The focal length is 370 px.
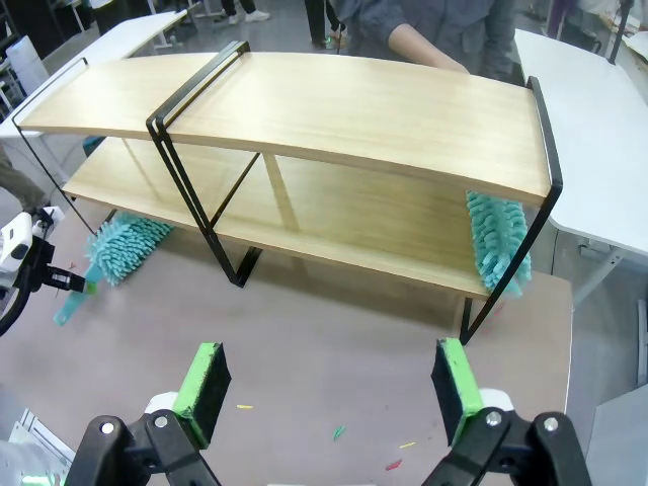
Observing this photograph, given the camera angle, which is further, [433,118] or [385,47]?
[385,47]

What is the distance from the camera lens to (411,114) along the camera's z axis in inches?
13.60

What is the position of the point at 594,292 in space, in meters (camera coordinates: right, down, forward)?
(1.234, 0.193, 1.344)

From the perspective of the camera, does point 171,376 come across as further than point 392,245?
Yes

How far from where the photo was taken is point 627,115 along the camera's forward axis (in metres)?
0.841

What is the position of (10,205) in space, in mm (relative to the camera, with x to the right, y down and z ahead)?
(-2225, -318, 1889)

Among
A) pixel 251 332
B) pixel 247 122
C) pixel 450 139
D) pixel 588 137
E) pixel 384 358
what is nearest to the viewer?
pixel 450 139

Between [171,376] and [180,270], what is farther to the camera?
[180,270]

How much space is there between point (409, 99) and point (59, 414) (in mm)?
777

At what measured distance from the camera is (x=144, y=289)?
0.658m

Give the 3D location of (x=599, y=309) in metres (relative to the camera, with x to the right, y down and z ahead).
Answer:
(1.229, 0.265, 1.293)

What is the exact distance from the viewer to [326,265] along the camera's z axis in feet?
2.146

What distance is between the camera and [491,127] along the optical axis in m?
0.330

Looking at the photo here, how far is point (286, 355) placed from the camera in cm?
56.5

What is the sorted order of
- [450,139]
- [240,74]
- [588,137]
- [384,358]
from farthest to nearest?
[588,137], [384,358], [240,74], [450,139]

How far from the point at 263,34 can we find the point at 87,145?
2.050m

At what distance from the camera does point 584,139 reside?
2.529 feet

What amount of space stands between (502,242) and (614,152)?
70.4 cm

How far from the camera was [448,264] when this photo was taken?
450 millimetres

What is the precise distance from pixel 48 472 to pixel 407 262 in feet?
2.936

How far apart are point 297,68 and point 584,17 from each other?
2.447 metres

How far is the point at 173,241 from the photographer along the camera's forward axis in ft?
2.355

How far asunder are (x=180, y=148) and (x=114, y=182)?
0.144 m
